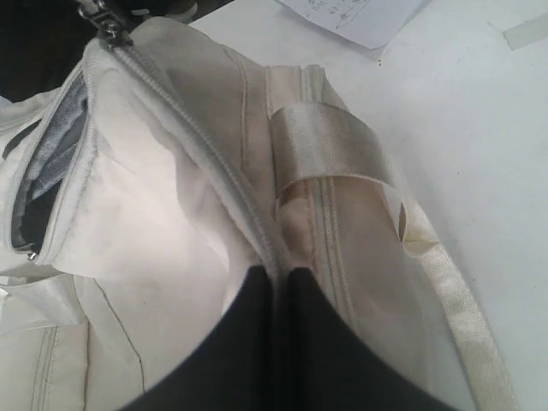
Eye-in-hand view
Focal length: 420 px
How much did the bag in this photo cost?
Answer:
Can't tell from the photo.
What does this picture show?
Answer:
It shows a close view of a cream-coloured fabric bag with zips and straps lying on a pale surface, with dark gripper fingers at the bottom edge.
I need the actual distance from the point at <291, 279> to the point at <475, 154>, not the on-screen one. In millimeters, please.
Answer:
The distance is about 206 mm.
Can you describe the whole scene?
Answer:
A cream fabric bag with zips and a wide strap fills most of the view, with one zipped opening on the left showing a dark interior. It rests on a whitish surface, where a sheet of paper with writing lies near the top and a piece of tape is stuck at the upper right. The dark fingers of a gripper reach in from the bottom, close to the bag's zip.
